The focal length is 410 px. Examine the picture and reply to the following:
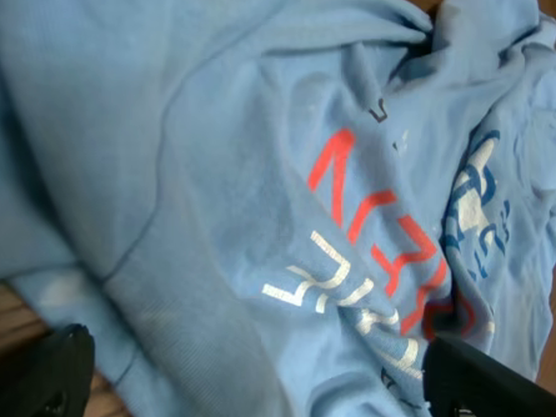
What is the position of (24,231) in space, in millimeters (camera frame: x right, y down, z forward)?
(-59, 5, 92)

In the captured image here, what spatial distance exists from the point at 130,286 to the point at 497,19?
1.166 feet

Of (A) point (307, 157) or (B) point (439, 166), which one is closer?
(A) point (307, 157)

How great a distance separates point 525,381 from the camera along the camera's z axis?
2.77 inches

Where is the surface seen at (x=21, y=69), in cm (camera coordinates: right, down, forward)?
(-6.1, -3.3, 9.4)

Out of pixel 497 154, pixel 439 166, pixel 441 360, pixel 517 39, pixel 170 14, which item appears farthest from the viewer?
pixel 517 39

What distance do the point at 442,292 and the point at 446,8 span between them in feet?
0.581

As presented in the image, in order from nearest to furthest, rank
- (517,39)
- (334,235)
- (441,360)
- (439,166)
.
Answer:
1. (441,360)
2. (334,235)
3. (439,166)
4. (517,39)

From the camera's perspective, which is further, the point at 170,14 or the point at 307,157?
the point at 307,157

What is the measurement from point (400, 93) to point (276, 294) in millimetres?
131

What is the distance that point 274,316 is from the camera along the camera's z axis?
0.147 m

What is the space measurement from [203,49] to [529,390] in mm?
124

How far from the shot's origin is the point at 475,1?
11.87 inches

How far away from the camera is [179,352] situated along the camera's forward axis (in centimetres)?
11.4

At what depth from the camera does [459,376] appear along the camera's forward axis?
8.4 centimetres

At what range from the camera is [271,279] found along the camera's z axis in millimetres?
148

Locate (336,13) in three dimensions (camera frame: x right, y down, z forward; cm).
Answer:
(2.6, -8.8, 18.3)

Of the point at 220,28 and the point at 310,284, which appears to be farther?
the point at 310,284

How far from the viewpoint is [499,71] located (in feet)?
1.004

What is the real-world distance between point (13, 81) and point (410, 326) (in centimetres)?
19.8

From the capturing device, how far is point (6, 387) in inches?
2.51

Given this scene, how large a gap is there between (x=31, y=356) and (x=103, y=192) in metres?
0.045

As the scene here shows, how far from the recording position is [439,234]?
248 millimetres
